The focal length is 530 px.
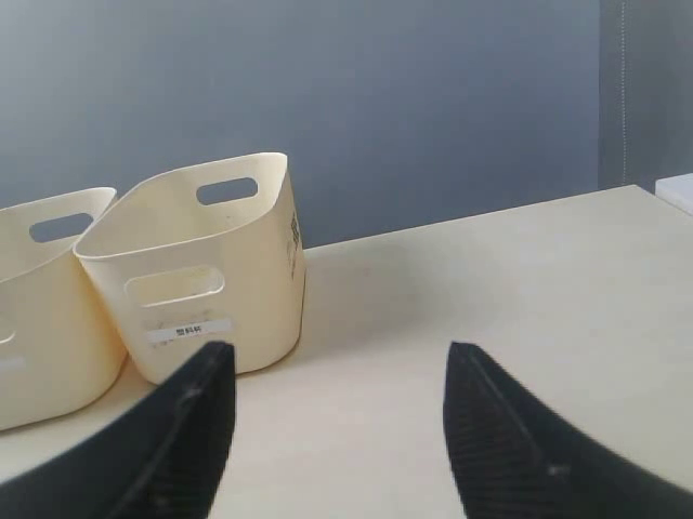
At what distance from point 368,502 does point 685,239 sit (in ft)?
1.395

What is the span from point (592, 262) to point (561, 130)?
48.1 centimetres

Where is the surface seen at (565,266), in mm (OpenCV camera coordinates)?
(226, 30, 549)

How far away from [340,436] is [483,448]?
328mm

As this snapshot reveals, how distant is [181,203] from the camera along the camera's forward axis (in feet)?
2.127

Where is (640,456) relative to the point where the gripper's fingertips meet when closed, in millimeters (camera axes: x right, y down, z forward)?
(185, 105, 215)

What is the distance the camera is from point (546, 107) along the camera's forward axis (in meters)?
0.936

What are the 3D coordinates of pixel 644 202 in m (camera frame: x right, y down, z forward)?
(0.355, -0.041, 0.638)

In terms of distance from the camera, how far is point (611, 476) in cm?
6.9

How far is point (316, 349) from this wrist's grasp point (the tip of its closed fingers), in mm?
394

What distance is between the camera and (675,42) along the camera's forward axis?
0.786m

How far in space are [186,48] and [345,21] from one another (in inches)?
10.14

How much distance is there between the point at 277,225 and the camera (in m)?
0.476

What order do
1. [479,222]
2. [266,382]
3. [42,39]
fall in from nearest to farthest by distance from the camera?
[266,382]
[479,222]
[42,39]

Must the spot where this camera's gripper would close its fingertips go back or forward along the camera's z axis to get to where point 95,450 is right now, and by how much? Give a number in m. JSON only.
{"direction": "back", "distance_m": 0.046}

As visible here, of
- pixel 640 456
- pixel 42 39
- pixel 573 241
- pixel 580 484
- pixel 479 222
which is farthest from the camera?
pixel 42 39

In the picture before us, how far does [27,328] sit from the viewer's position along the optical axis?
1.440 ft

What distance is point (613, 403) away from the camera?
0.378 metres

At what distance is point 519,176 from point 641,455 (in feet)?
2.332

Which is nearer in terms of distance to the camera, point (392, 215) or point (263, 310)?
point (263, 310)

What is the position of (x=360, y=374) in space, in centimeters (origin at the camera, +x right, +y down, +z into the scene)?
(1.3, 11.9, 46.0)

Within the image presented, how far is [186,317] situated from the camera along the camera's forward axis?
0.459 m

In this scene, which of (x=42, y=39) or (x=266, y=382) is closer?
(x=266, y=382)

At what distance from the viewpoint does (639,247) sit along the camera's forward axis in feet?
1.813

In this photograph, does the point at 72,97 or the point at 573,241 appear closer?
the point at 573,241

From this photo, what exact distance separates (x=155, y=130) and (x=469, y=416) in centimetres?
90.4

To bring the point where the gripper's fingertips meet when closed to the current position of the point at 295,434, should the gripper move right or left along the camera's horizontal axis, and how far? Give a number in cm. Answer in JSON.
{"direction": "left", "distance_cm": 3.8}
